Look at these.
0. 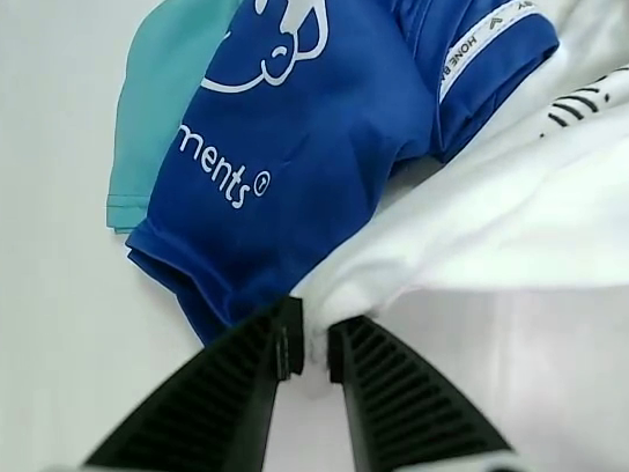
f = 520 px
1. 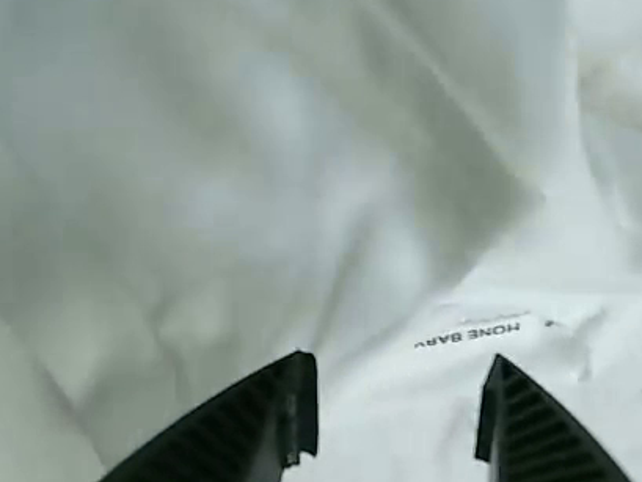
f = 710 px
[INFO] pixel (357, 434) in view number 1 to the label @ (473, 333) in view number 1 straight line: 48mm
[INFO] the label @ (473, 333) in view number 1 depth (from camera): 191mm
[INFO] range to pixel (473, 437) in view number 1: 205mm
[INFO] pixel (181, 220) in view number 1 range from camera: 184mm
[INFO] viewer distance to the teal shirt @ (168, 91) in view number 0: 291mm
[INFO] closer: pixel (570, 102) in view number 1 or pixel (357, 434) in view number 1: pixel (570, 102) in view number 1
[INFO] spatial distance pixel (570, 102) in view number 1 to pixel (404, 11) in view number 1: 44mm
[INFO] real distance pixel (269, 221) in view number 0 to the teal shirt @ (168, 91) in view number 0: 108mm
